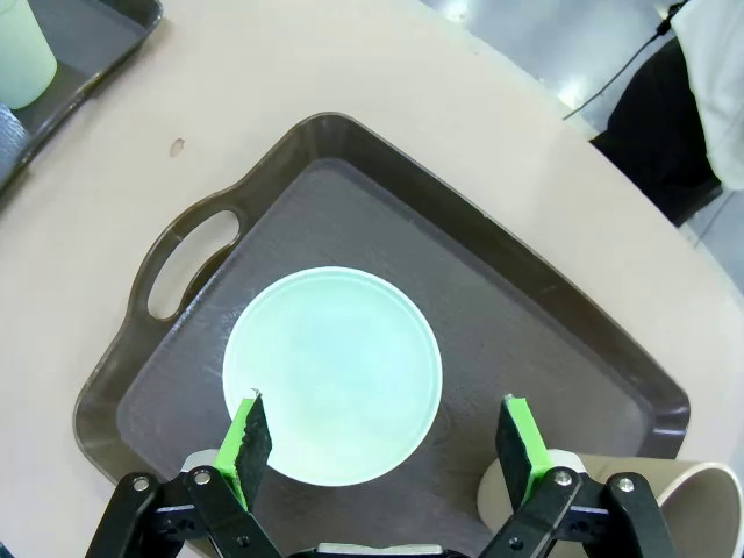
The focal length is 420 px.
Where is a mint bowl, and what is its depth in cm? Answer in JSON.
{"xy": [334, 390], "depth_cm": 21.6}
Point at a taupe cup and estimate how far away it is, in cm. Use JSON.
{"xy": [703, 512], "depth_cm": 13.6}
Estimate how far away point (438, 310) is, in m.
0.276
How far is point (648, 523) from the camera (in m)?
0.067
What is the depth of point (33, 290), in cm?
23.8
